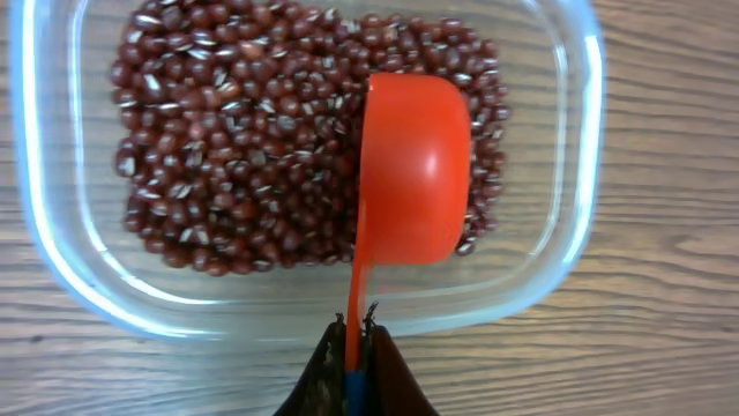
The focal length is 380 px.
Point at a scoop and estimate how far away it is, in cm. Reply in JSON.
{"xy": [417, 142], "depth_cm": 9.8}
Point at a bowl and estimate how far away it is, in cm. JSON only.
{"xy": [268, 310], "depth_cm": 17.4}
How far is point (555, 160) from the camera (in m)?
0.203
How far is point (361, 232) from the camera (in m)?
0.100
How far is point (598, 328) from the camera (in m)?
0.221
